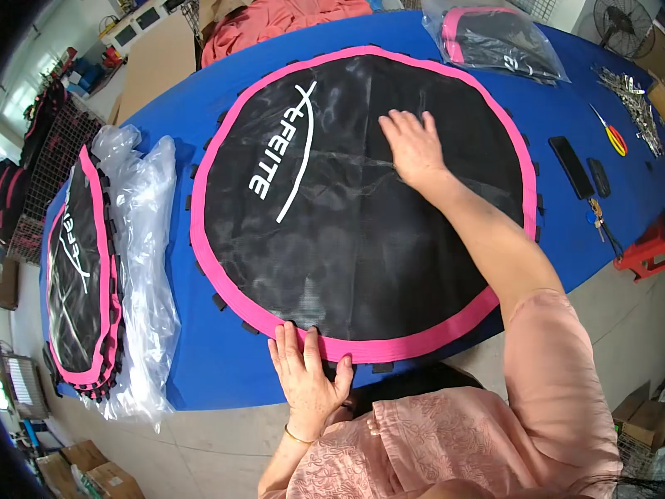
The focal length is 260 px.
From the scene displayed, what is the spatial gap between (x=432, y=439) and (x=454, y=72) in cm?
71.4

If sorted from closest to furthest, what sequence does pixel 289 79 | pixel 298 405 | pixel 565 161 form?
1. pixel 298 405
2. pixel 565 161
3. pixel 289 79

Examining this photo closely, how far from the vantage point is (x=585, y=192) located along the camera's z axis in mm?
362

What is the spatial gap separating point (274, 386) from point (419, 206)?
0.406 m

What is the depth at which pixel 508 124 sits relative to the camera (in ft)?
1.371

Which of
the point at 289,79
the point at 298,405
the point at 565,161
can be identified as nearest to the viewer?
the point at 298,405

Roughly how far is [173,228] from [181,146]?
0.235 meters

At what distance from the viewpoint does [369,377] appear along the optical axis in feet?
1.234

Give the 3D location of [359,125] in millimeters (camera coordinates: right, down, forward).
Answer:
(50, -248, 472)

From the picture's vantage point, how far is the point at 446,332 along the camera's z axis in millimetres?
360

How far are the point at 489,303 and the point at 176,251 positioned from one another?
2.000ft

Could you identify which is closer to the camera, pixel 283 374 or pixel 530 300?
pixel 530 300

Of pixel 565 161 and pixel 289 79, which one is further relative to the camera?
pixel 289 79

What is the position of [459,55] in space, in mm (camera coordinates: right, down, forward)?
(320, -516, 469)

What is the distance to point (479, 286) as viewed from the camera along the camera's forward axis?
374 millimetres

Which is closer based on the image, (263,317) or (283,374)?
(283,374)

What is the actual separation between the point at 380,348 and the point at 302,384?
133 mm

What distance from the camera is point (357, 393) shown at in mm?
412

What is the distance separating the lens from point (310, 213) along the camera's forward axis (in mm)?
449

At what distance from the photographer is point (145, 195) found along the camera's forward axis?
1.541ft

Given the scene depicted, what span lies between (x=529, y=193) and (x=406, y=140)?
270 mm

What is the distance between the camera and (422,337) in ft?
1.198

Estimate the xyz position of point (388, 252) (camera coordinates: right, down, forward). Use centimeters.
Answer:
(9.0, 0.5, 41.0)
